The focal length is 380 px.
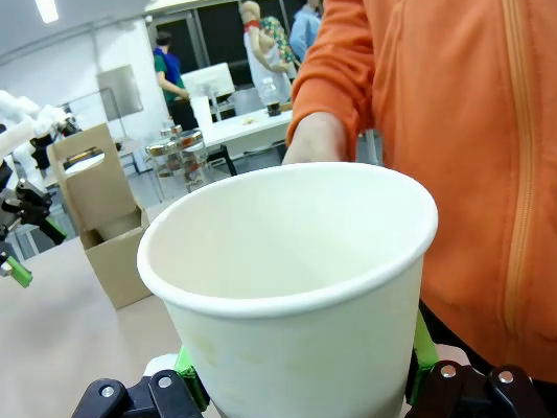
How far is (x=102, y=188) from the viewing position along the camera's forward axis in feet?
1.635

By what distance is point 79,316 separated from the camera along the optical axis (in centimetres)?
45.9

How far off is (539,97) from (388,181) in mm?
149

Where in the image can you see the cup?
[295,297]

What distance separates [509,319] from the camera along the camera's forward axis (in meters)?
0.238

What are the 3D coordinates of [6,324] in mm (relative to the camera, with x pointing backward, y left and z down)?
(-476, 432, 178)

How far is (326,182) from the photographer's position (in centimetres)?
13.8

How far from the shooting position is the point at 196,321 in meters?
0.079

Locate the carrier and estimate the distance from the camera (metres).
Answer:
(108, 225), 0.535 metres

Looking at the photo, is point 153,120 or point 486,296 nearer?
point 486,296

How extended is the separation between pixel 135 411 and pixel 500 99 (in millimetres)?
249

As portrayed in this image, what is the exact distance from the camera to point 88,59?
17.803 feet

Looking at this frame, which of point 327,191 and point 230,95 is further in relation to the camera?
point 230,95

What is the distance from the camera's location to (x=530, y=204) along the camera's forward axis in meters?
0.208

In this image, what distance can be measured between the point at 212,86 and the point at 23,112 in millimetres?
3161

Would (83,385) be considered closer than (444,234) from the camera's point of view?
No

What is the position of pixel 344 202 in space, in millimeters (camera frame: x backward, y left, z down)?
(-136, -24, -3)

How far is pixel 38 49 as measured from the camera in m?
5.001

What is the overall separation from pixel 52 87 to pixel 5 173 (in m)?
6.263
